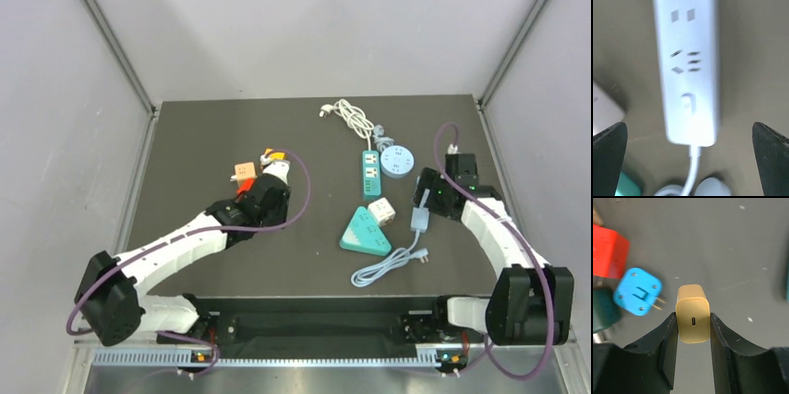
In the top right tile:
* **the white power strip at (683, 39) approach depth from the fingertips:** 70 mm
